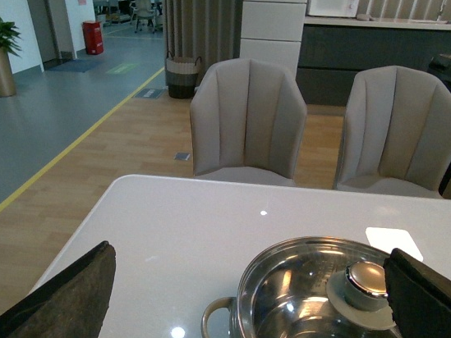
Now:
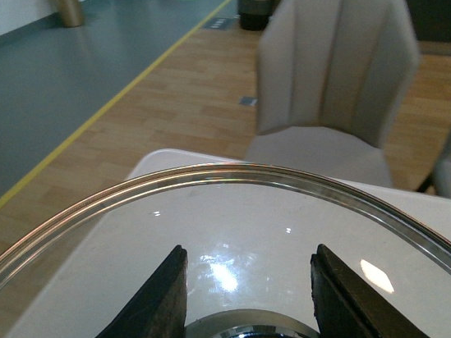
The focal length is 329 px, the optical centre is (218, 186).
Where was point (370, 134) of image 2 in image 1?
[282, 169]
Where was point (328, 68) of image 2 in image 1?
[246, 121]
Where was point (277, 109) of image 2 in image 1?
[209, 154]
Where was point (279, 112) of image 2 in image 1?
[212, 157]
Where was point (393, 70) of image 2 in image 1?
[292, 120]
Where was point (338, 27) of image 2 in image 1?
[249, 91]
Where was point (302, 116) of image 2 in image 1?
[230, 159]
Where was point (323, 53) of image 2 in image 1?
[241, 110]
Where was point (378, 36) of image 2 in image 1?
[278, 97]
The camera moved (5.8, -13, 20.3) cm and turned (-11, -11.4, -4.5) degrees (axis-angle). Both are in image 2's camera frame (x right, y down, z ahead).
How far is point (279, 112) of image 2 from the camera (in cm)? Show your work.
Same point in image 1: (212, 157)
Lens distortion: small
With the camera's turn undone = (212, 157) rotated by (11, 11.4, 4.5) degrees = (284, 92)
Disparity in y = 92 - 112 = -20 px
Pixels from centre = 92 - 186 = -94 px
Depth = (focal length · move down - pixels from centre · move ahead) / disparity = (329 · (-13) - (-94) · 20.3) / (-20) = (-4277 - (-1908.2)) / (-20) = -2368.8 / (-20) = 118.4 cm
